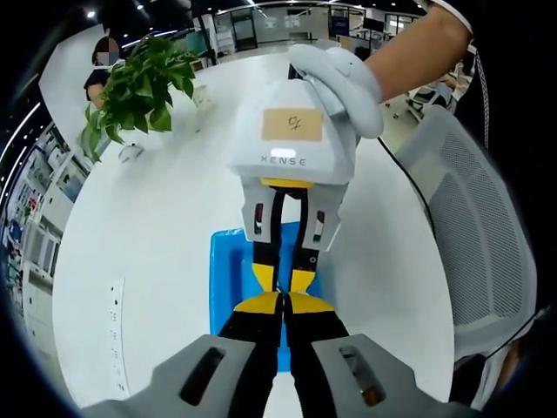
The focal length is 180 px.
Depth estimate for pixel (291, 165), please. (in centimetres)
7.5 cm
Depth estimate for pixel (160, 179), please. (in centimetres)
36.6 cm
Depth estimate for pixel (348, 169), please. (in centimetres)
8.6 cm
